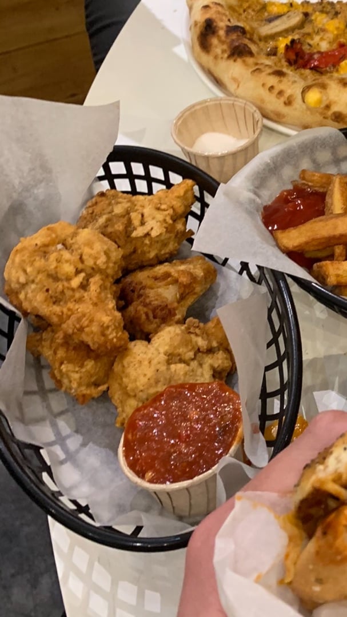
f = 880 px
What depth does the camera see the white dipping sauce located at 216,143 at in centimeters? 60.7 cm
Need to know the nearer one: the battered cauliflower piece located at 68,284 or the white plate. The battered cauliflower piece
Guess how far the small paper cup located at 186,490 is from the lens. In centimeters, please. 44.6 cm
In this picture, how far from the camera is the red dipping sauce located at 182,432 in centimeters? 46.5 cm
